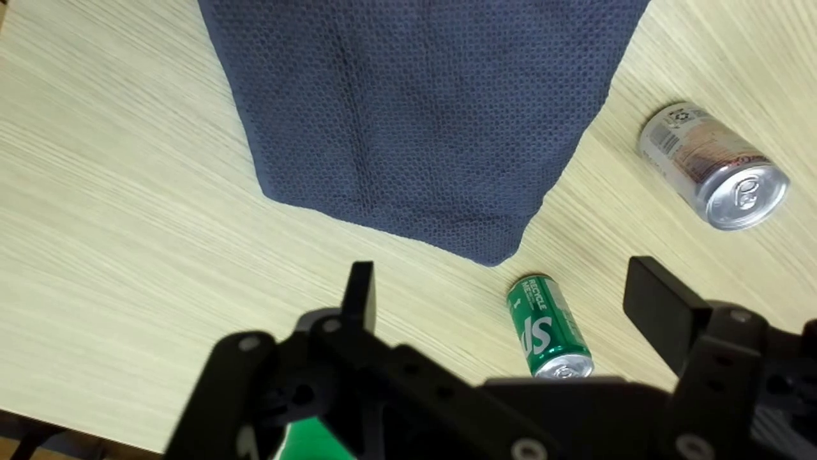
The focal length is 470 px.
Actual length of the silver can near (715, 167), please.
roughly 11.2 cm
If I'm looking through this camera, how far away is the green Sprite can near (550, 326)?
roughly 43.1 cm
